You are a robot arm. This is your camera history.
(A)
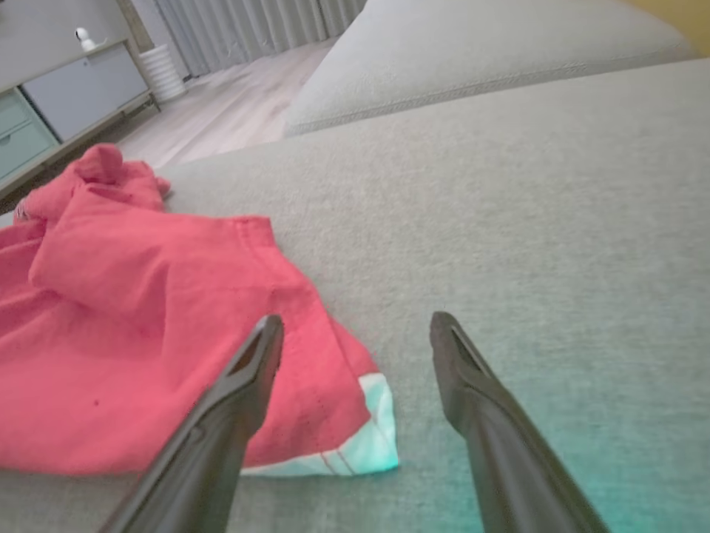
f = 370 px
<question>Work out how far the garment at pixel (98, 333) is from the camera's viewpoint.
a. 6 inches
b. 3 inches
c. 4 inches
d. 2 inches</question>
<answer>a.</answer>
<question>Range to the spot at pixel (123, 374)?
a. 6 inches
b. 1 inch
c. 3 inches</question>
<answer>a.</answer>
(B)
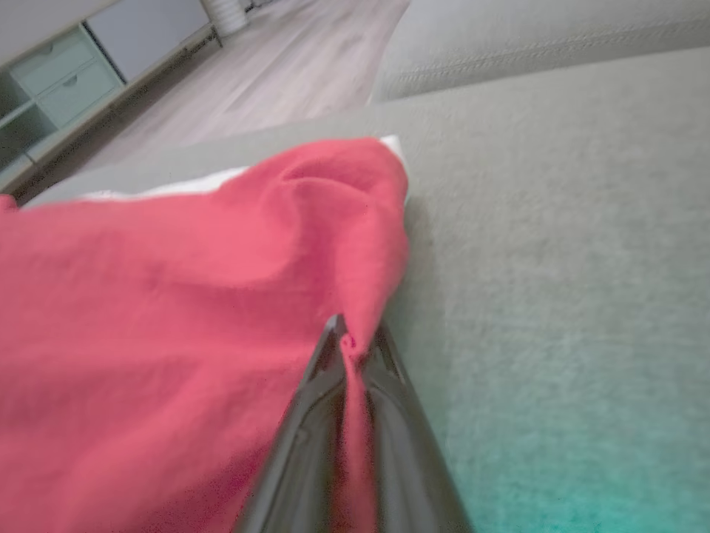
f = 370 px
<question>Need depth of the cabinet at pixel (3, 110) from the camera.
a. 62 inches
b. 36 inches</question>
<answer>a.</answer>
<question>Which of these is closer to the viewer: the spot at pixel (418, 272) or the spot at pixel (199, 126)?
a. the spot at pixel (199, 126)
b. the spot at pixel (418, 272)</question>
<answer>b.</answer>
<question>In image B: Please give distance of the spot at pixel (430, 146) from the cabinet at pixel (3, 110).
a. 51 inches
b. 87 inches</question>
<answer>b.</answer>
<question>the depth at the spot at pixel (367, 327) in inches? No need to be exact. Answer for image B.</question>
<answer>4 inches</answer>
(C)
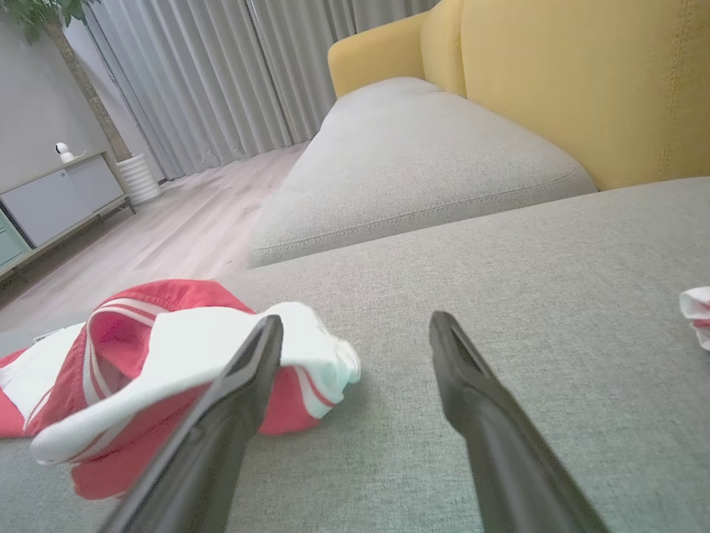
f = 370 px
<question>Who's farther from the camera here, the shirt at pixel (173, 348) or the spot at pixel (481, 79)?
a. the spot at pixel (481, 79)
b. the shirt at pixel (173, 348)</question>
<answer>a.</answer>
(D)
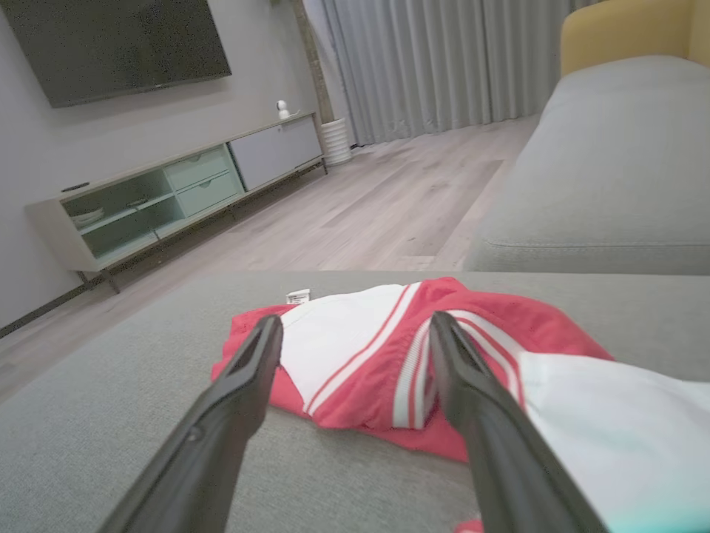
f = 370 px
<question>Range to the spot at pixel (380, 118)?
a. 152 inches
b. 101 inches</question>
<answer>a.</answer>
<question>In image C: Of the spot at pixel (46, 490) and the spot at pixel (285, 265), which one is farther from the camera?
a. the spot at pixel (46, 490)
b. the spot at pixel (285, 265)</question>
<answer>b.</answer>
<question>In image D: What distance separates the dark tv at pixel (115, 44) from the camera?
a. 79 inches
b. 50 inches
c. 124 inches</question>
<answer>a.</answer>
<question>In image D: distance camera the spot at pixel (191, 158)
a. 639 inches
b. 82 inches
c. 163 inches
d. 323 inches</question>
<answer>b.</answer>
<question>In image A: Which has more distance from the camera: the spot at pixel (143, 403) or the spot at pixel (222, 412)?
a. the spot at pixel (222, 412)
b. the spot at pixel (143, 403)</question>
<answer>b.</answer>
